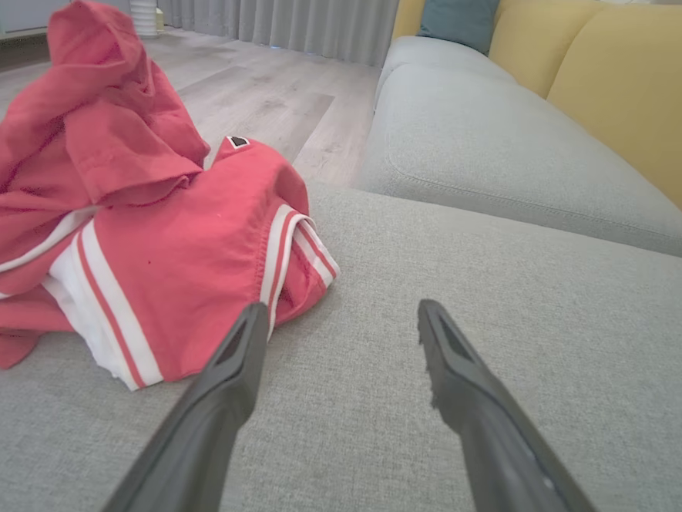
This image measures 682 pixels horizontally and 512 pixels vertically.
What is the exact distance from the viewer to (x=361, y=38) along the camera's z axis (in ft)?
11.047

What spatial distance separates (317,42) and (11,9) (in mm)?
2270

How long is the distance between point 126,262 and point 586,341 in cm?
28.5

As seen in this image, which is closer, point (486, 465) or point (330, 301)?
point (486, 465)

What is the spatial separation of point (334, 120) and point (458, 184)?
1460 millimetres

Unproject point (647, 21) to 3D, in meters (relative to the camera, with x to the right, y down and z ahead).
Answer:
(0.797, -0.610, 0.975)

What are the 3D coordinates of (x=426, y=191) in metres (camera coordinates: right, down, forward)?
(0.130, -0.097, 0.581)

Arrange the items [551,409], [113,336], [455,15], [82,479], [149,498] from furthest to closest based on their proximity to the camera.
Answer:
[455,15] → [551,409] → [113,336] → [82,479] → [149,498]

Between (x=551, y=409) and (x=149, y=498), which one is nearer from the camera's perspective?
(x=149, y=498)

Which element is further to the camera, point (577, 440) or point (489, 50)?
point (489, 50)

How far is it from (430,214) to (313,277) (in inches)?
7.98

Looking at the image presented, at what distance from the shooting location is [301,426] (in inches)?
7.08

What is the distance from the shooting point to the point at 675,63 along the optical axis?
2.679 ft

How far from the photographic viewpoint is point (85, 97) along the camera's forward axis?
165 millimetres

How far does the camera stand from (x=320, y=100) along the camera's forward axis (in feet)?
7.190

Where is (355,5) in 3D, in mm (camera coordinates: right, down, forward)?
(122, -2095, 3242)

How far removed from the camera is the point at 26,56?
2.001 metres

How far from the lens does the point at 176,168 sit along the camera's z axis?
0.198m

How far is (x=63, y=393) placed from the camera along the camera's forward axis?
18.0cm

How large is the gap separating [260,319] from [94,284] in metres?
0.125

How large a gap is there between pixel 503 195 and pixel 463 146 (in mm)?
122

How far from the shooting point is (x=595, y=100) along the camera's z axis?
1103 mm

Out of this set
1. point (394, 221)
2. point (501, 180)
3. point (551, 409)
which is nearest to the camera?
point (551, 409)
